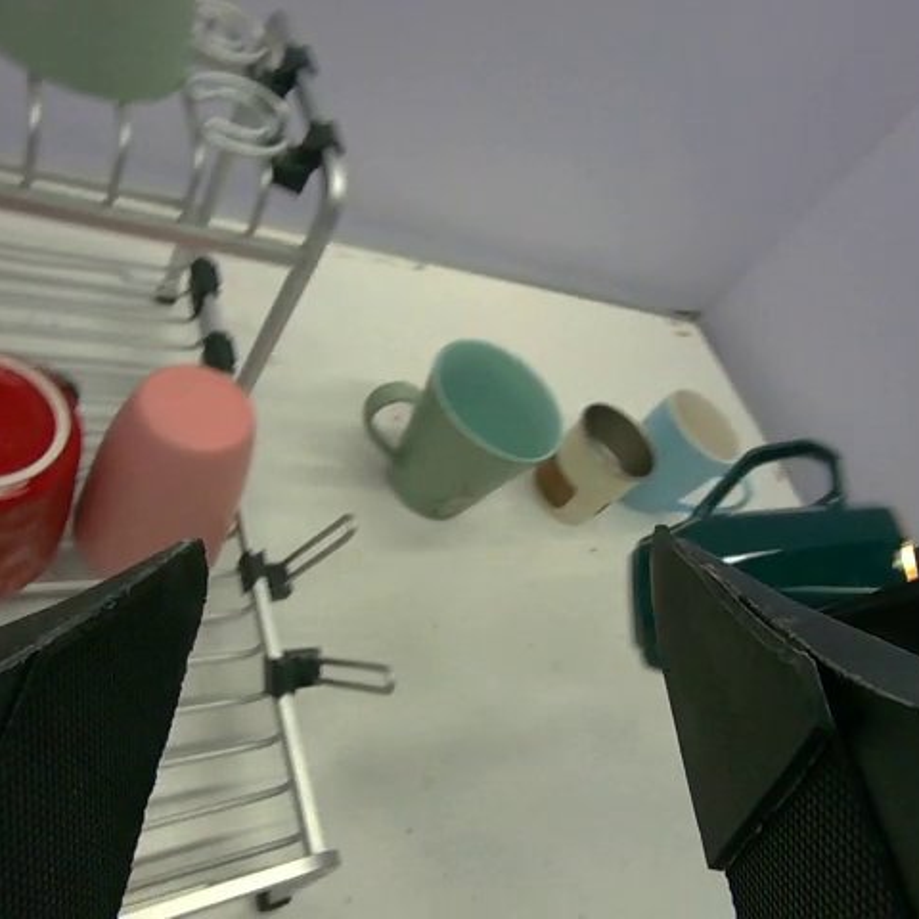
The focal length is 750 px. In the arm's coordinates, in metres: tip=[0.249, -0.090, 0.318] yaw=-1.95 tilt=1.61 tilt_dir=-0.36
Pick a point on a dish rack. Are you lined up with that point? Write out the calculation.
Dish rack: at (232, 831)
Going straight down, the gripper lands: below the image
Gap right in the image ≈ 0.040 m
Gap up in the image ≈ 0.045 m
Image right, in the arm's axes = (cos(yaw), sin(yaw)) = (cos(-1.95), sin(-1.95)) = (-0.370, -0.929)
Image up, in the arm's axes = (-sin(yaw), cos(yaw)) = (0.929, -0.370)
Move = gap right · image right + gap up · image up = 0.040 · (-0.370, -0.929) + 0.045 · (0.929, -0.370) = (0.027, -0.054) m
New position = tip + move = (0.249, -0.090) + (0.027, -0.054) = (0.276, -0.144) m
Distance to move = √(0.027² + (-0.054)²) = 0.060 m
Lined up (within 0.02 m)? 0.060 ≥ 0.02, so no
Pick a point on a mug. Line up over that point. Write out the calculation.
Mug: at (445, 458)
Going straight down, the gripper lands: below the image
Gap right in the image ≈ 0.114 m
Gap up in the image ≈ 0.271 m
Image right, in the arm's axes = (cos(yaw), sin(yaw)) = (cos(-1.95), sin(-1.95)) = (-0.370, -0.929)
Image up, in the arm's axes = (-sin(yaw), cos(yaw)) = (0.929, -0.370)
Move = gap right · image right + gap up · image up = 0.114 · (-0.370, -0.929) + 0.271 · (0.929, -0.370) = (0.210, -0.206) m
New position = tip + move = (0.249, -0.090) + (0.210, -0.206) = (0.459, -0.296) m
Distance to move = √(0.210² + (-0.206)²) = 0.294 m
Already lined up (within 0.02 m)? 0.294 ≥ 0.02, so no
